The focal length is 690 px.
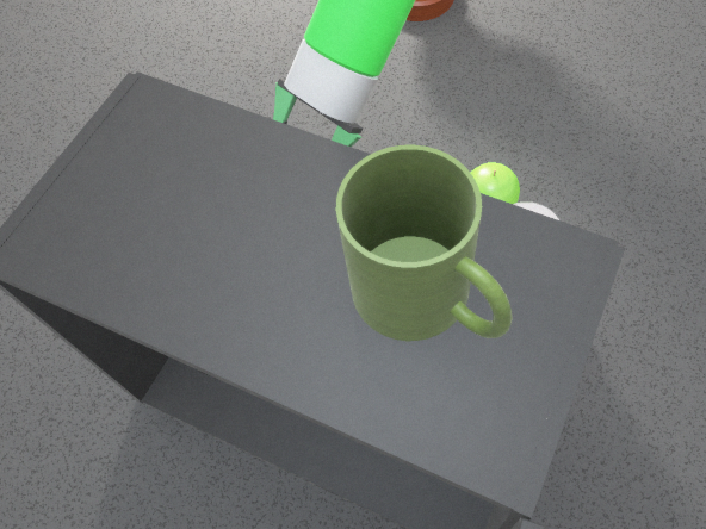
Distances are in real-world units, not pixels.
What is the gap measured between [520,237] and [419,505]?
0.33m

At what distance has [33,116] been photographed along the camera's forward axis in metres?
0.95

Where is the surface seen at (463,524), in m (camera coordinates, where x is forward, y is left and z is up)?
(0.651, -0.106, -0.250)

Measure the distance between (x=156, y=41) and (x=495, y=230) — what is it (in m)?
0.73

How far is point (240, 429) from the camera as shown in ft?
2.35

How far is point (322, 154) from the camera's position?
1.643 feet

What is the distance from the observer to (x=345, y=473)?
0.68 meters

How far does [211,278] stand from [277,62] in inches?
23.09

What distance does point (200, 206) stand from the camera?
0.49 m

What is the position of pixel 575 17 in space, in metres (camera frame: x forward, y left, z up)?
(0.968, -0.317, 0.353)

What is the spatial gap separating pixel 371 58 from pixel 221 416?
39.4cm

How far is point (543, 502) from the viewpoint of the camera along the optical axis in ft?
2.18

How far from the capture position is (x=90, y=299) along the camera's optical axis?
45.9 centimetres

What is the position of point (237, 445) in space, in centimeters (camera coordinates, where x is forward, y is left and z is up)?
(70.7, 11.7, -18.4)

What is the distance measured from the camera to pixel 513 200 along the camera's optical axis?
2.573ft

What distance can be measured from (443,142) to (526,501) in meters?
0.58

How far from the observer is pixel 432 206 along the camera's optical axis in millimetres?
419
